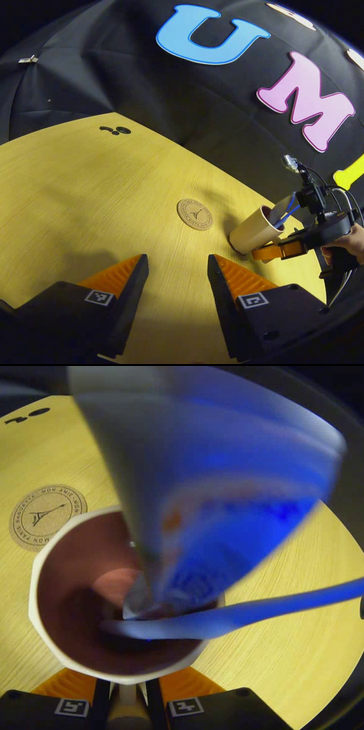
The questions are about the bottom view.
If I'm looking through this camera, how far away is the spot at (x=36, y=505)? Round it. Close to 0.17 m.
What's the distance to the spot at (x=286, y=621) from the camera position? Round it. 0.18 m.
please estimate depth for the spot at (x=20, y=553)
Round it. The depth is 0.15 m.
